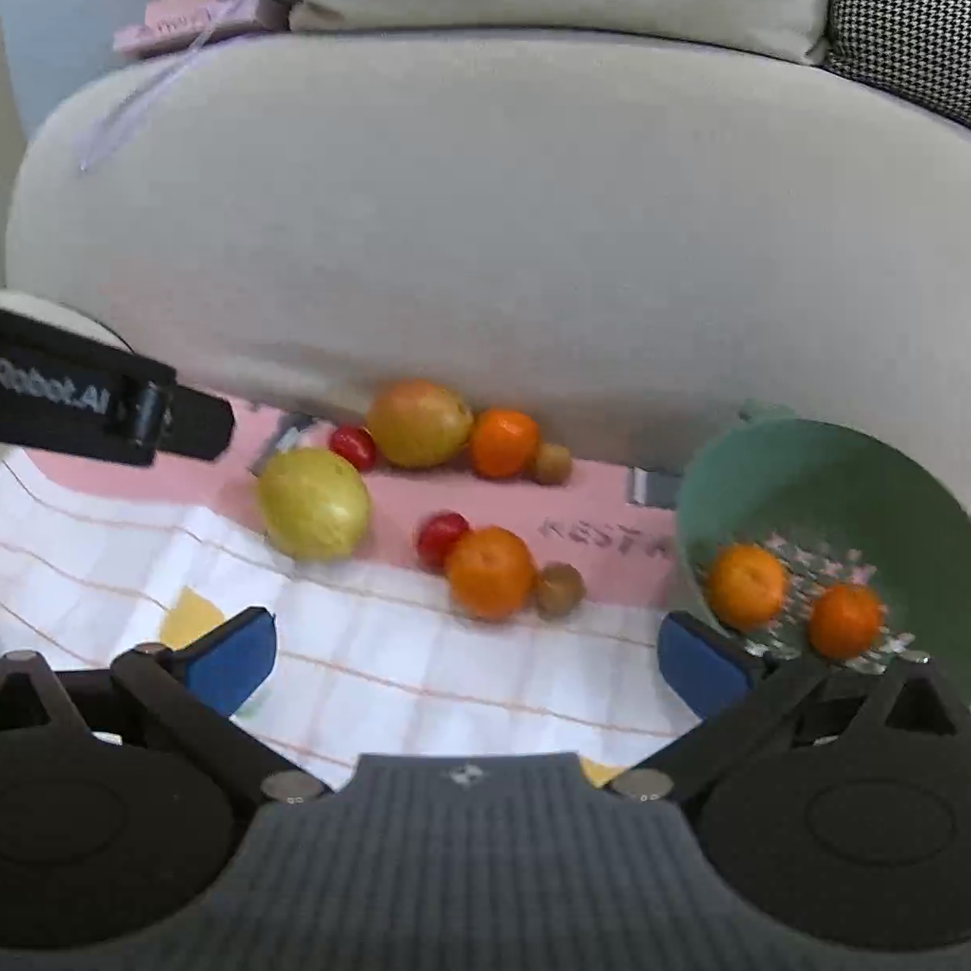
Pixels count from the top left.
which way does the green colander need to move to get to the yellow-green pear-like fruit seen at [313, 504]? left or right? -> Left
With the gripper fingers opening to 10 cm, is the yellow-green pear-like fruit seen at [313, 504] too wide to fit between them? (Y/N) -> N
